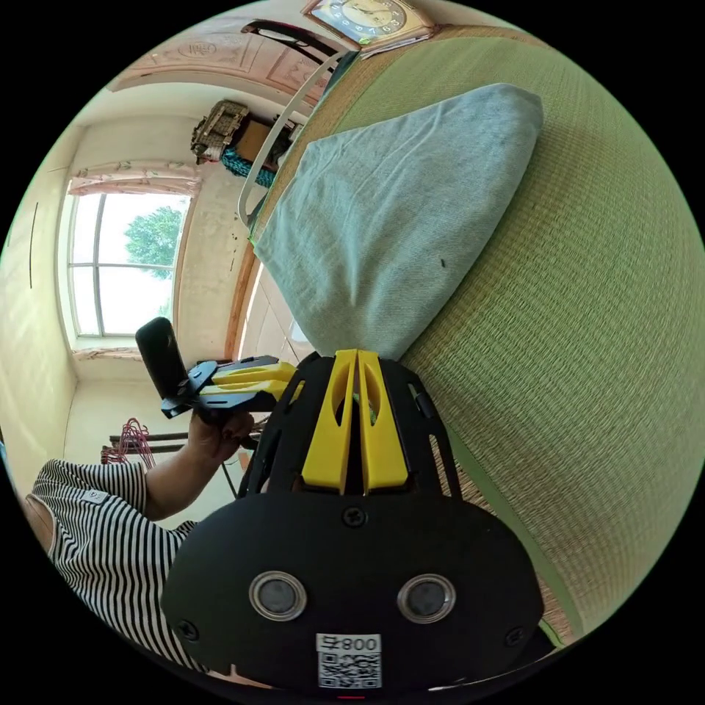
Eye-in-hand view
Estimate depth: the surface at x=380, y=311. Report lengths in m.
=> Approximately 0.179 m
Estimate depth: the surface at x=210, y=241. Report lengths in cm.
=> Approximately 192.9 cm
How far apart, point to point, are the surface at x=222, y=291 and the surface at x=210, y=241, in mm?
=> Approximately 740 mm
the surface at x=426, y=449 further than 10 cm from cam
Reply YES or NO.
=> NO
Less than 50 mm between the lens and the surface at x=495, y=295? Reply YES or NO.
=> NO
